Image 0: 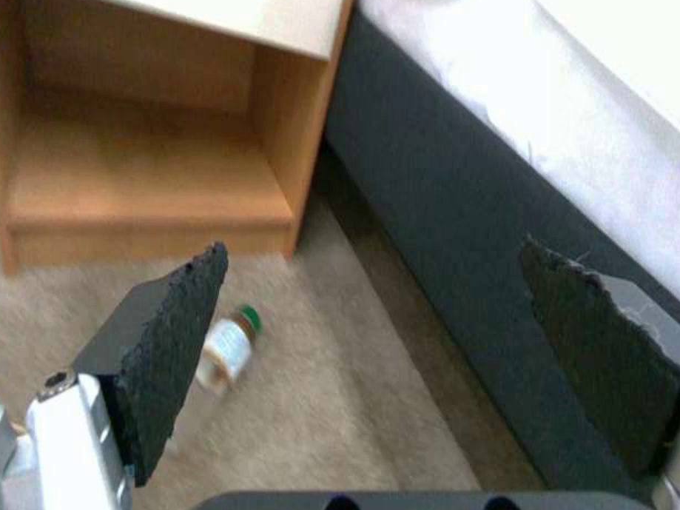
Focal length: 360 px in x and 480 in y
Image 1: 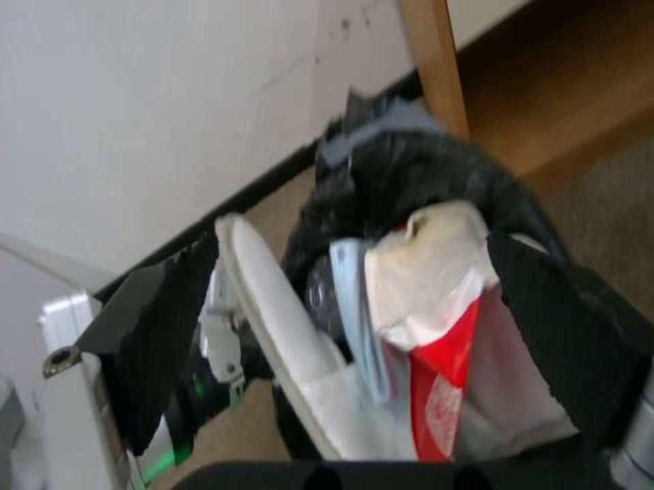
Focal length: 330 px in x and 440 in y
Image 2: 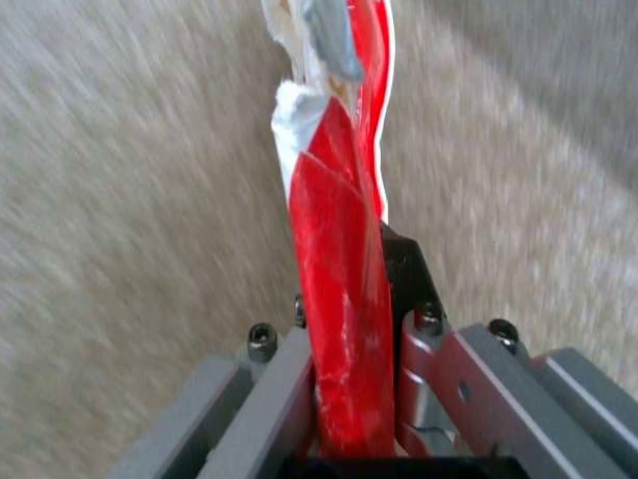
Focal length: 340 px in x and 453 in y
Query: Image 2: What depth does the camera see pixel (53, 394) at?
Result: 13.1 centimetres
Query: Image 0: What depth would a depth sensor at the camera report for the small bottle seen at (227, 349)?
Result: 45.7 centimetres
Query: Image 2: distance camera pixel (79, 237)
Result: 14.7 centimetres
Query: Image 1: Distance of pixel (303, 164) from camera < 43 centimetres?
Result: no
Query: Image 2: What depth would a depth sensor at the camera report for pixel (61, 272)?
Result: 14.2 centimetres
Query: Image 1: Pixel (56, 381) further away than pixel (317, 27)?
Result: no
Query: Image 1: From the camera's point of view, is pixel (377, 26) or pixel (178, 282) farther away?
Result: pixel (377, 26)
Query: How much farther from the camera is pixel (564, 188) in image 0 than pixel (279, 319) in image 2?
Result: 12.4 centimetres
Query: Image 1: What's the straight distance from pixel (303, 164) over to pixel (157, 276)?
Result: 77.4 centimetres
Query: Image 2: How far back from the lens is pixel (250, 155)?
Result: 17.0 centimetres
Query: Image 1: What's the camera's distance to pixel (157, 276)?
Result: 9.3 centimetres
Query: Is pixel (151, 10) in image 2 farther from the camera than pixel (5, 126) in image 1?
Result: no
